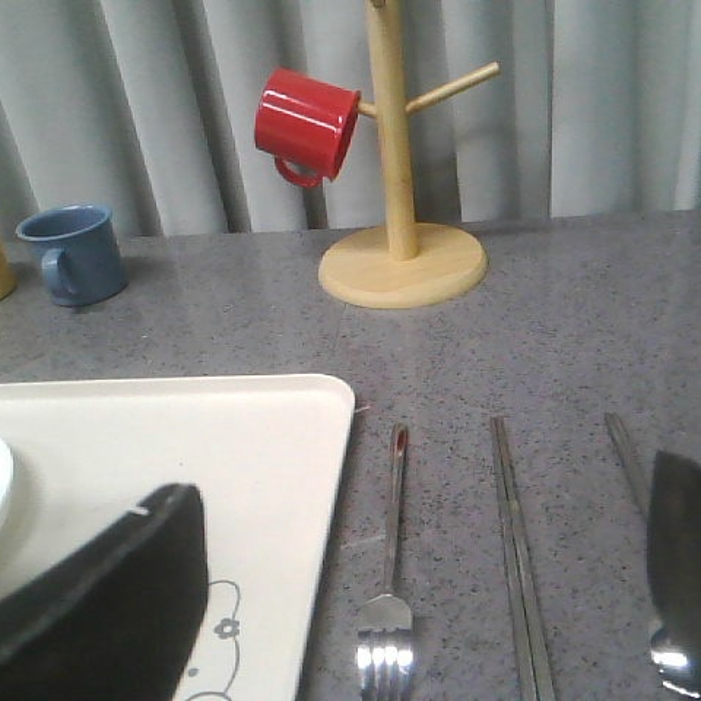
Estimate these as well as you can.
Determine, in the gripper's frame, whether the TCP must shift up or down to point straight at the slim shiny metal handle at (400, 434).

Down

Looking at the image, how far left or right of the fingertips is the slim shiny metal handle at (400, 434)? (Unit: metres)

0.016 m left

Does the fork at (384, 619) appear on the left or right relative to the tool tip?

Left

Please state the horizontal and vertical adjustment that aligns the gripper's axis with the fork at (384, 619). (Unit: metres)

0.020 m left and 0.171 m down

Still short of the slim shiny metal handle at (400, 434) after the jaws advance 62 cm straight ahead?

No

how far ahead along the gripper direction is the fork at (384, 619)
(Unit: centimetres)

16.9 cm

